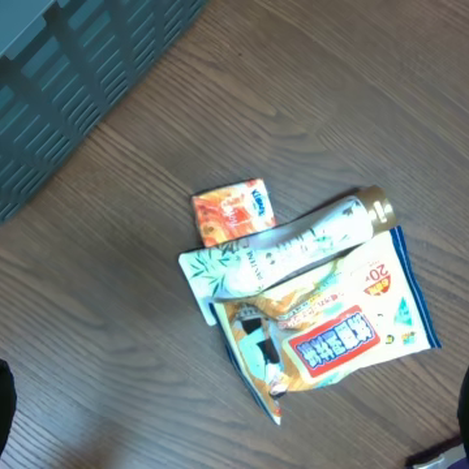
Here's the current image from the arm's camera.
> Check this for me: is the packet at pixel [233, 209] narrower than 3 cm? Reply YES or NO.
NO.
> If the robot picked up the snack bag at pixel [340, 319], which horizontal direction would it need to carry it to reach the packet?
left
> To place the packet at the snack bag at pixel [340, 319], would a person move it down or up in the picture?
down
